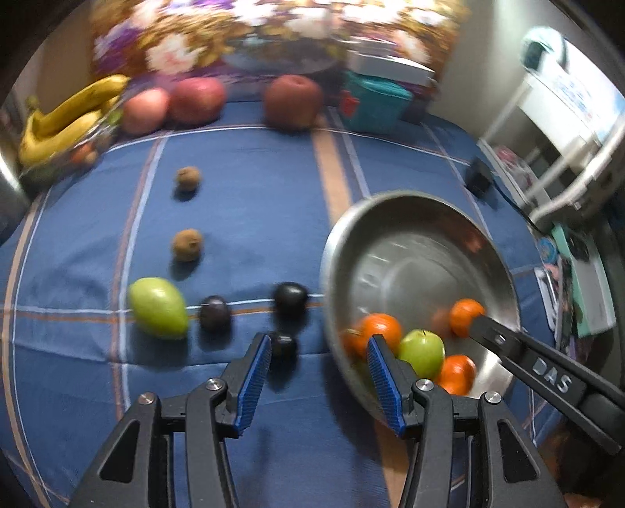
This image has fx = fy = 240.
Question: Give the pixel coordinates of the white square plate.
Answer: Not in frame

Question: Which is more close to camera, the point at [488, 181] or the dark plum at [283, 346]?
Answer: The dark plum at [283, 346]

Question: At which pixel can you see a bowl, and how far away, in m?
Answer: [410, 207], 0.226m

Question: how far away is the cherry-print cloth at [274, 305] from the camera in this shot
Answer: No cherry-print cloth visible

